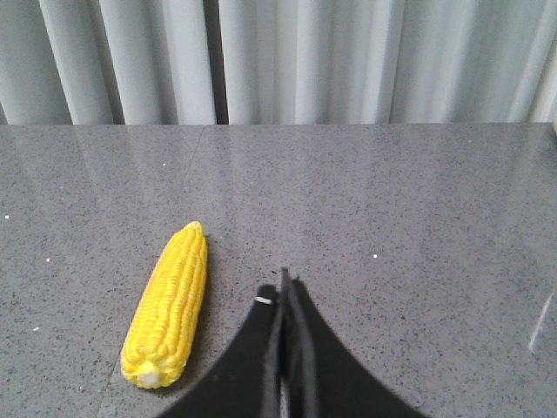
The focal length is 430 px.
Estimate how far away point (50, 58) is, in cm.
70.0
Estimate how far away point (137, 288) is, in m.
0.41
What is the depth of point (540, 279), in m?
0.41
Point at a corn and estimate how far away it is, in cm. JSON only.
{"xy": [157, 344], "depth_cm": 29.9}
